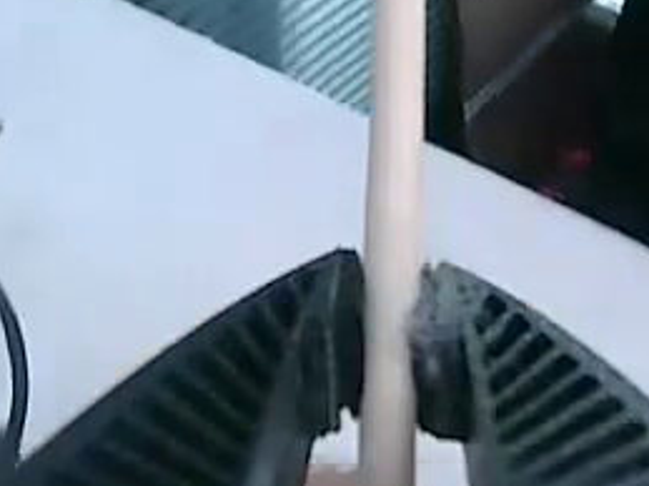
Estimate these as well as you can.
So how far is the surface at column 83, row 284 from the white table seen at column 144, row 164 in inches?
Around 3.3 inches.

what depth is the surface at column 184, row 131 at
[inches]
Somewhere near 24.1 inches.

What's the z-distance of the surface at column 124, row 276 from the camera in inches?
21.3 inches from the camera.

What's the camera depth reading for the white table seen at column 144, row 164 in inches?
It's roughly 23.4 inches from the lens.

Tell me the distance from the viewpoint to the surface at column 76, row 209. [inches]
I'd say 22.5 inches.

